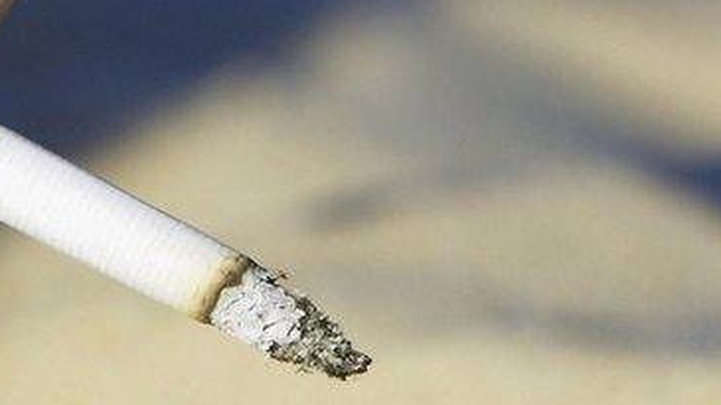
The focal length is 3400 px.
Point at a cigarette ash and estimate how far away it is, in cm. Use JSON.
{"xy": [285, 326], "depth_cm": 39.4}
